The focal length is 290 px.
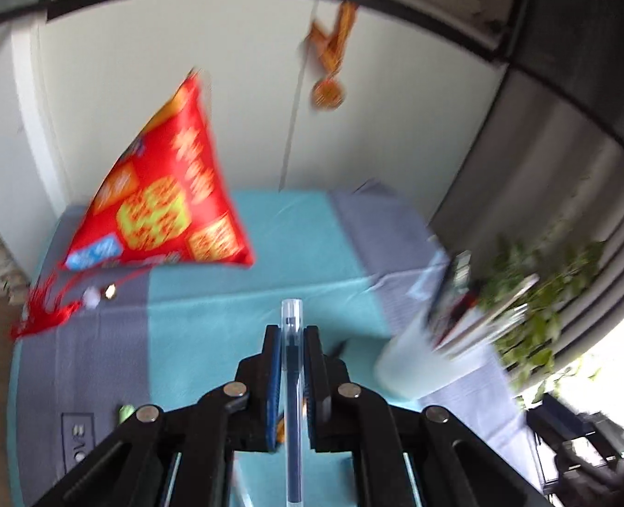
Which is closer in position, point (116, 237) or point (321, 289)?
point (116, 237)

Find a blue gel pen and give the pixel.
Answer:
[293,405]

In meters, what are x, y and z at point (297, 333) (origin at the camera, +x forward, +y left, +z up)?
(0.123, 0.006, -0.036)

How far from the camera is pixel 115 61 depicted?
12.91 inches

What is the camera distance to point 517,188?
0.637m

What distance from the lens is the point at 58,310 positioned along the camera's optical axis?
0.700 ft

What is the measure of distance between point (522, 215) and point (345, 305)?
2.161 feet

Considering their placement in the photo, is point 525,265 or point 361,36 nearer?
point 361,36

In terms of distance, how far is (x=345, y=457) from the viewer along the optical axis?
8.12 inches

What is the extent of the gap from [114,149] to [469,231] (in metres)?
1.010

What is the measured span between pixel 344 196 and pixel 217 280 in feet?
0.847

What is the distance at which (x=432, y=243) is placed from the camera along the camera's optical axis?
0.433 metres

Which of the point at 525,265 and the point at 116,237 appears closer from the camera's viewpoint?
the point at 116,237

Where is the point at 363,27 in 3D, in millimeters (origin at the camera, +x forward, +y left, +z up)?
(419, -107, 441)

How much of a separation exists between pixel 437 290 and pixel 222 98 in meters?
0.491

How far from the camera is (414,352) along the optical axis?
0.699 feet

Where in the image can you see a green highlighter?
(125,412)

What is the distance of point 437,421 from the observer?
6.1 cm

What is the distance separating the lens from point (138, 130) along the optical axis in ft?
1.479
